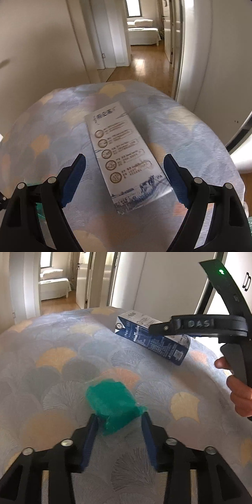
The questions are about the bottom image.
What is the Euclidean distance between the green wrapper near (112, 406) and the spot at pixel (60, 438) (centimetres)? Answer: Approx. 5.7 cm
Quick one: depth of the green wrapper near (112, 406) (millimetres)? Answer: Approx. 115 mm
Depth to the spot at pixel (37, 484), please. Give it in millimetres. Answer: Approx. 44 mm
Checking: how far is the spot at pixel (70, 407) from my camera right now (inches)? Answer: Approx. 5.0 in
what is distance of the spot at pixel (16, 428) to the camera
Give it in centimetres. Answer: Approx. 9.4 cm
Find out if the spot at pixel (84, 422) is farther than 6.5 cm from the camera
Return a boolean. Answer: True
